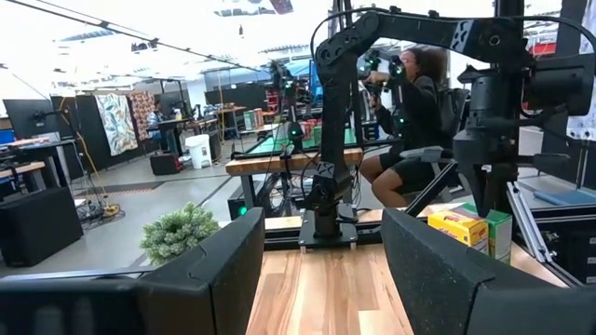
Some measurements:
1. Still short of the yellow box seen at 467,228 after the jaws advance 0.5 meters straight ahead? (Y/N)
N
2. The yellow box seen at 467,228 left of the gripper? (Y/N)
N
